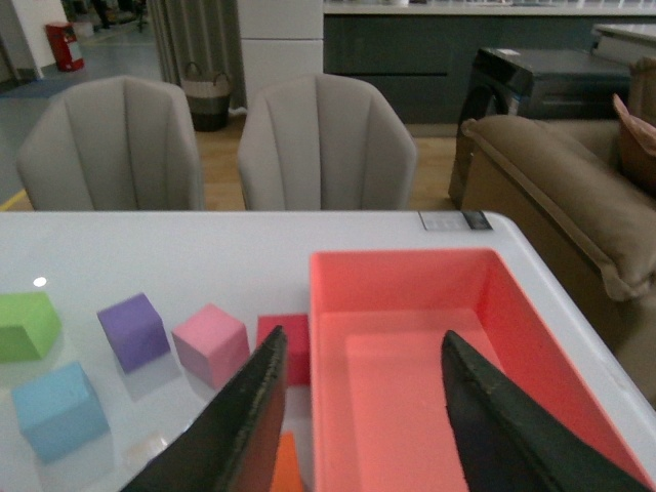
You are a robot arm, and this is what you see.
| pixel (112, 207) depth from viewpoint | 111.4 cm |
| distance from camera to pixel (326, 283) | 53.0 cm |
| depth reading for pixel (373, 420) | 42.7 cm |
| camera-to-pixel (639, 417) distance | 44.6 cm |
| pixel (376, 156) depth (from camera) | 109.8 cm |
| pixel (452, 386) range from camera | 8.9 cm |
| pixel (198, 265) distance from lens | 66.2 cm |
